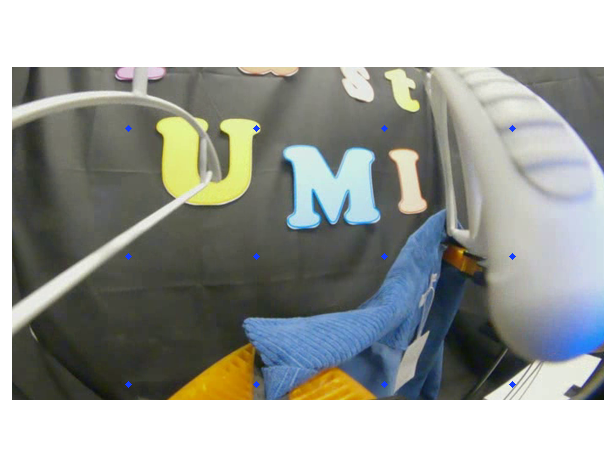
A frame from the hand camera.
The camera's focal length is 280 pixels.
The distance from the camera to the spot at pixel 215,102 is 75 centimetres.
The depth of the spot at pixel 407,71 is 98 centimetres.
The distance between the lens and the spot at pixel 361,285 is 100 centimetres.
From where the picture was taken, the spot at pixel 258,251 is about 80 centimetres away.
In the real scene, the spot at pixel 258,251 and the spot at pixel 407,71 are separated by 111 centimetres, point to point.
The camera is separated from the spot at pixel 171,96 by 68 centimetres.
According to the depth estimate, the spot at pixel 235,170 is 79 centimetres from the camera.
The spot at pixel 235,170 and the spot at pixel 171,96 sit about 36 centimetres from each other.
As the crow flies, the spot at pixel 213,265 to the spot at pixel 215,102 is 59 centimetres.
